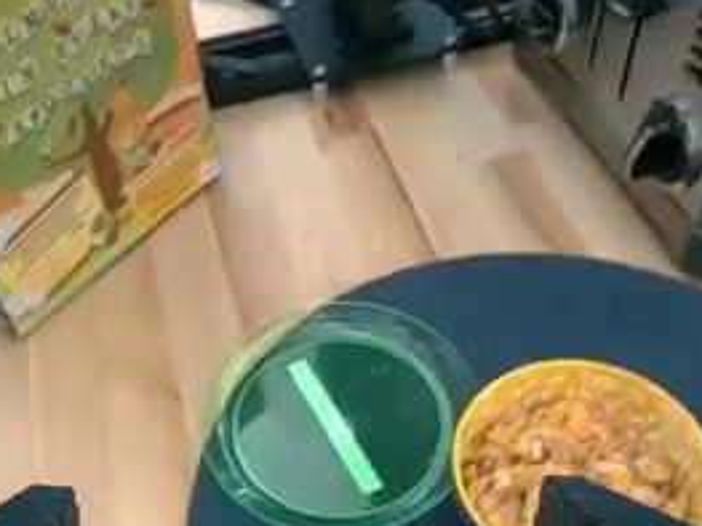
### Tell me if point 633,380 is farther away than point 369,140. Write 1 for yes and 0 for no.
0

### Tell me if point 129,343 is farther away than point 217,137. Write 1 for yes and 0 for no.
0

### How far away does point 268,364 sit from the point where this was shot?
0.529m

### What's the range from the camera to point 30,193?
0.508m

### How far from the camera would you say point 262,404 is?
0.508m

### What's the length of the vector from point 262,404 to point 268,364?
0.030m

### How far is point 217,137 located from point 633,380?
0.384m

